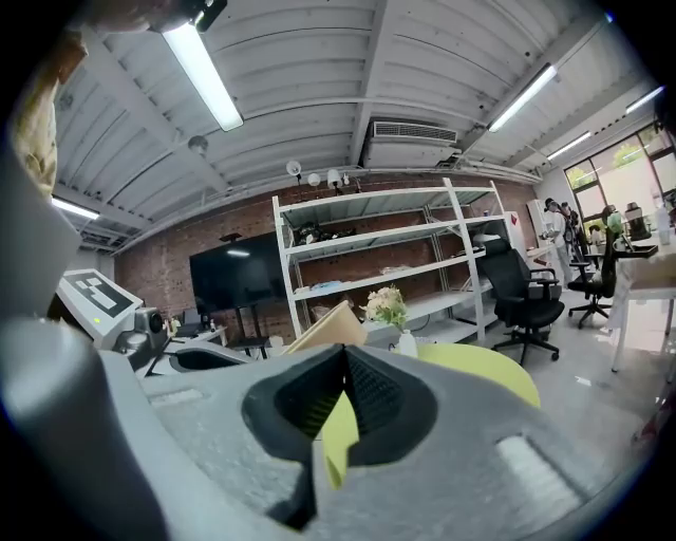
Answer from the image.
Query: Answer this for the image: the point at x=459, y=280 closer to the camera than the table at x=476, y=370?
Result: No.
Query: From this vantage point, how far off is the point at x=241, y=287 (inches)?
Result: Approx. 62.8 inches.
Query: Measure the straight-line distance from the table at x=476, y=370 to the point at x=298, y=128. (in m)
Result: Approx. 2.545 metres.
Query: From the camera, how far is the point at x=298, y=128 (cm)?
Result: Approx. 156.5 centimetres.
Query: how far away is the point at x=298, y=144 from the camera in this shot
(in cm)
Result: Approx. 182.4 centimetres.
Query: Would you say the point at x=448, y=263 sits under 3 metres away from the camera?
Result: Yes.
